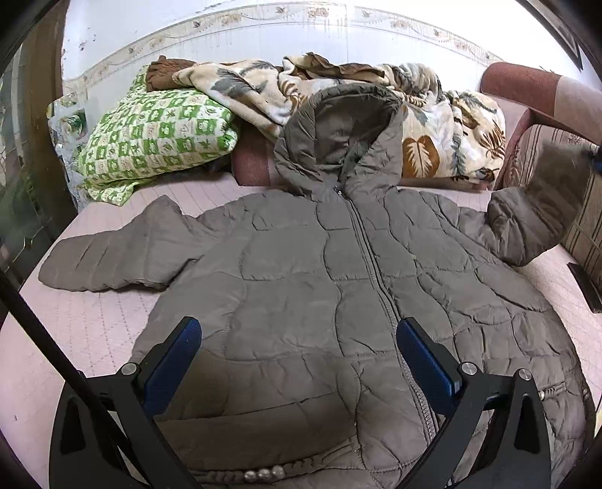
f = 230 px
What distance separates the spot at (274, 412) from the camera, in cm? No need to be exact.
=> 14
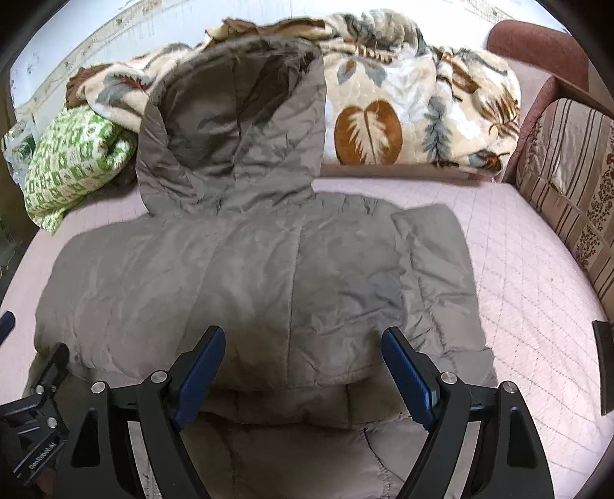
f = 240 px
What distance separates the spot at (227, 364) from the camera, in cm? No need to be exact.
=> 13
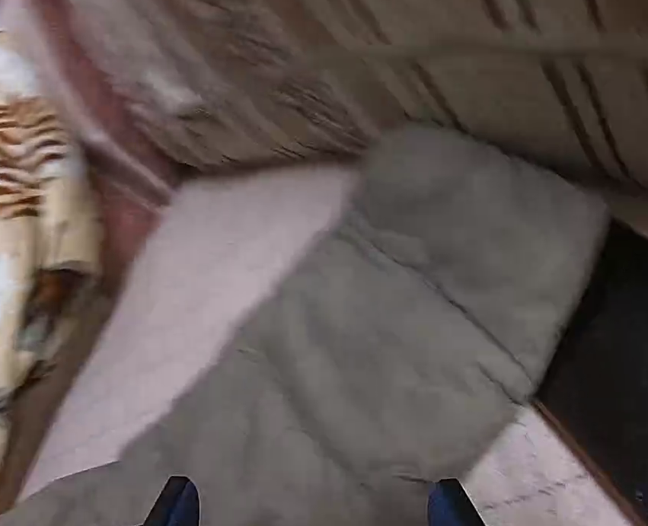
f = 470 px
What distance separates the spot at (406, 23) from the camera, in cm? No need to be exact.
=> 16
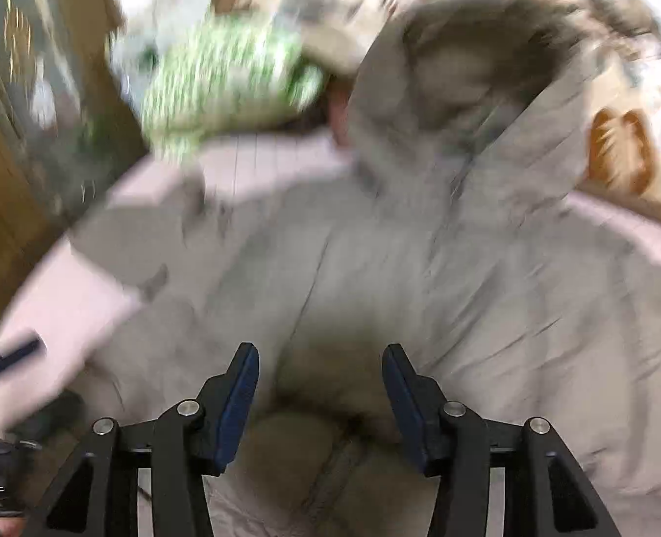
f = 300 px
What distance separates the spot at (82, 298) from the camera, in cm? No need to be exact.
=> 33
